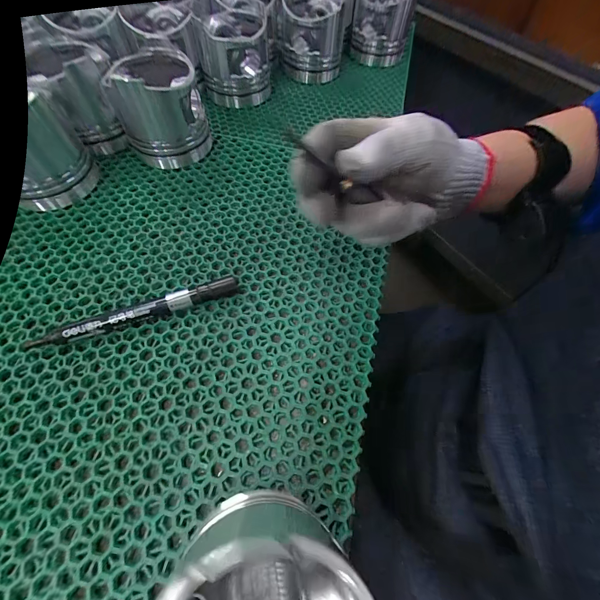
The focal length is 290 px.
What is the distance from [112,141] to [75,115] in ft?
0.13

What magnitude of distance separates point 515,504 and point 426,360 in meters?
0.17

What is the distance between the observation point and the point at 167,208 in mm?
304

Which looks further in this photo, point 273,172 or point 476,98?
point 476,98

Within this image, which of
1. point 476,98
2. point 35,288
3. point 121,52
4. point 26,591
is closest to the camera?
point 26,591

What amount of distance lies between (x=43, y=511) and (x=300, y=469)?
0.16 meters

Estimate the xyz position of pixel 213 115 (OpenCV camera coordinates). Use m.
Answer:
(-0.115, -0.245, 0.390)

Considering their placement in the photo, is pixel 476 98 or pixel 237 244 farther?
pixel 476 98

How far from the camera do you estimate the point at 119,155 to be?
0.34 m

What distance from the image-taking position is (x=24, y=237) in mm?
281

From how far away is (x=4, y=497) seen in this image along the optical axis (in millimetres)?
185

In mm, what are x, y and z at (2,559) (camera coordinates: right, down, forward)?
(-173, 151, 171)

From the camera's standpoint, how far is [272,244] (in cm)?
29.1

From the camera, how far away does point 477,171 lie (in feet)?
0.70

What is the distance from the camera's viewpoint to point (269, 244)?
0.29m

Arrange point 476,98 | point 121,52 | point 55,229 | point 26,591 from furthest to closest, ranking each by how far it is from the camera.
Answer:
point 476,98 → point 121,52 → point 55,229 → point 26,591

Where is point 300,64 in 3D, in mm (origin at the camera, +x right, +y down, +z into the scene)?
(0, -342, 426)

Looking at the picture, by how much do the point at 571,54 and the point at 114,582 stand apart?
146.6 cm

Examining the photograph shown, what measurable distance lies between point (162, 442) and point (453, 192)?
0.27 m

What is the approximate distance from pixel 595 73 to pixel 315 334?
54.08 inches

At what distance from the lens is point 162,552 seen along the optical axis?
0.579ft

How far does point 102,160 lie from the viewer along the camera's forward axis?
0.34m

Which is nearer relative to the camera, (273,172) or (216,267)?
(216,267)
